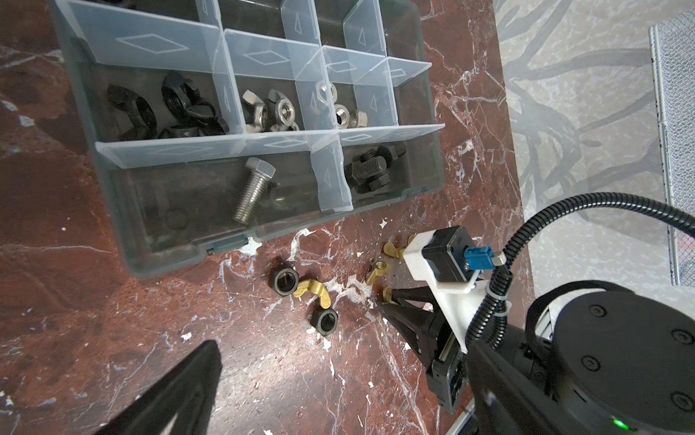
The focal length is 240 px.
1. If the gripper moved right, as seen from its wrist camera, would that carry it toward the dividers at (263, 56)?
no
2. If x were measured leftward from the right edge, which of the organiser case at (149, 232) and the image centre would have the higher x, the centre or the object?
the object
3. Suppose the picture is rotated 270 degrees clockwise. Is the organiser case at (149, 232) then in the top or bottom half?
bottom
